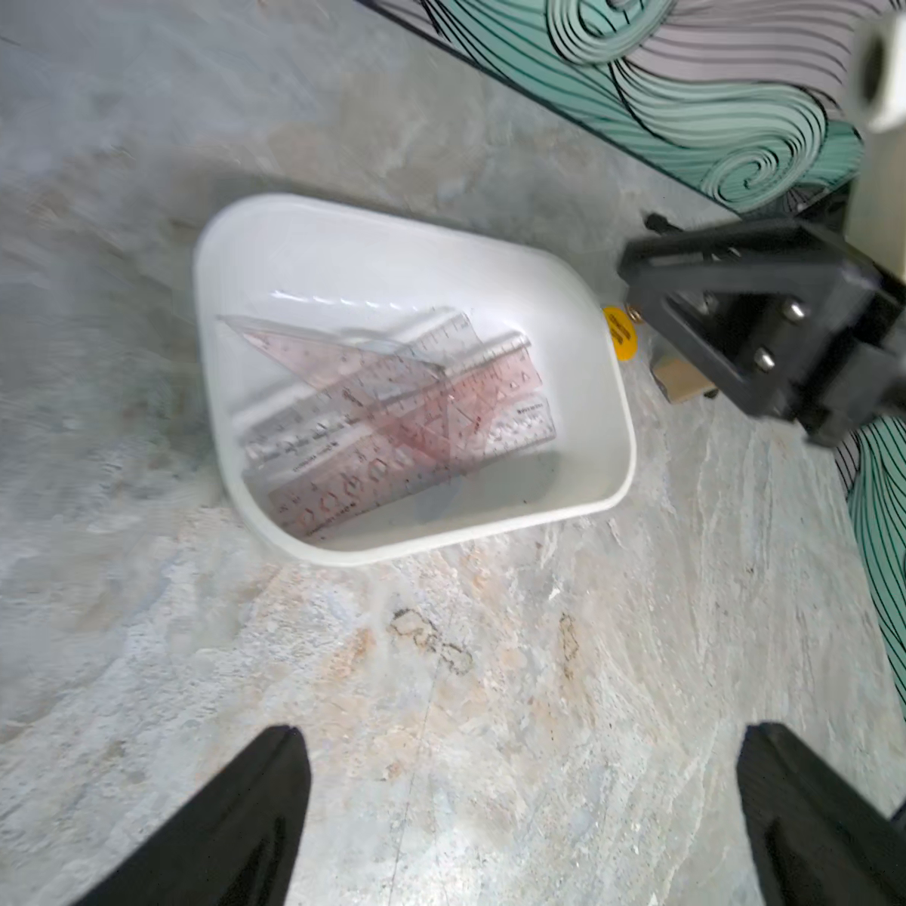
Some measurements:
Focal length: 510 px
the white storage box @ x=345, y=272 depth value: 29.0 cm
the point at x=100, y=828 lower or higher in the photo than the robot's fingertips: lower
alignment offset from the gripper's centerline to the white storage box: left by 10.2 cm and up by 4.7 cm
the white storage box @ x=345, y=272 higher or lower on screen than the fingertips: higher
